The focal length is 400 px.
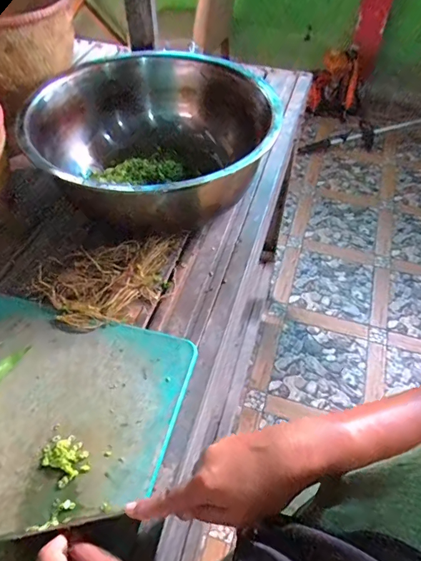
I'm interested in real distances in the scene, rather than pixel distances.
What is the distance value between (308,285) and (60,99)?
1.369 meters

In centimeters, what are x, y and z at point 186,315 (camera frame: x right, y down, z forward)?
(-3.3, 4.7, 54.4)

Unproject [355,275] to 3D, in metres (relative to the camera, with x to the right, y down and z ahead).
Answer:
(0.670, -0.022, 1.841)

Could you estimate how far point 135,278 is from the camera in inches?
21.86

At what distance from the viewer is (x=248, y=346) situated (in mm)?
1334

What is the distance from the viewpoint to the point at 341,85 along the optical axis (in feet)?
8.152

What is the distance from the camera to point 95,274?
1.854 ft

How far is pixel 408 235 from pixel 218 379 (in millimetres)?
1429

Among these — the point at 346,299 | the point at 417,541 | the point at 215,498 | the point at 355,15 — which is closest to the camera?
the point at 417,541

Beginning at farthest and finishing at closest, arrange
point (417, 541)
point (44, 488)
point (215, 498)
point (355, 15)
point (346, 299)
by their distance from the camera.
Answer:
point (355, 15)
point (346, 299)
point (44, 488)
point (215, 498)
point (417, 541)

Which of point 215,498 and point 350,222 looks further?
point 350,222

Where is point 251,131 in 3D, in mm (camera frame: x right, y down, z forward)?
(68, -247, 658)

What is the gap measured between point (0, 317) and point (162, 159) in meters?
0.368

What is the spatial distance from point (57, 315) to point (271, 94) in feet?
1.534

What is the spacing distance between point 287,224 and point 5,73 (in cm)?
159.2

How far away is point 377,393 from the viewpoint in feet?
4.870

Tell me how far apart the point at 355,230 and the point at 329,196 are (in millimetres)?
286

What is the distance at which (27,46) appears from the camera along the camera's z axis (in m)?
0.616

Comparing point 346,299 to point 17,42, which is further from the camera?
point 346,299

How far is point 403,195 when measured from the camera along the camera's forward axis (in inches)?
90.46

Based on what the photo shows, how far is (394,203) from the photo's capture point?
2.224 m

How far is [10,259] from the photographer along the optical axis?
58.1 cm

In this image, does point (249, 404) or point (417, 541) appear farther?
point (249, 404)
